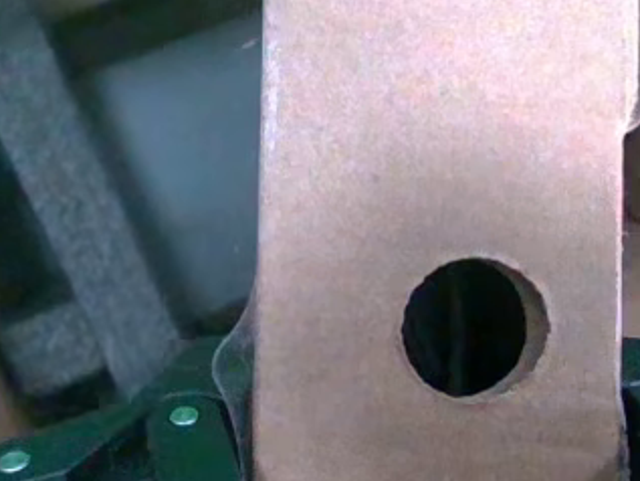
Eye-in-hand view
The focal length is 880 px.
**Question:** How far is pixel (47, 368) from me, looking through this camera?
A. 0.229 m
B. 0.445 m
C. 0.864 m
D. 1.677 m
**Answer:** B

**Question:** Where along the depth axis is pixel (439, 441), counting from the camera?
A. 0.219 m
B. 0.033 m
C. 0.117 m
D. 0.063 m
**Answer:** C

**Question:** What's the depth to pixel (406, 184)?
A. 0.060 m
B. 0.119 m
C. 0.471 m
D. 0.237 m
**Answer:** B

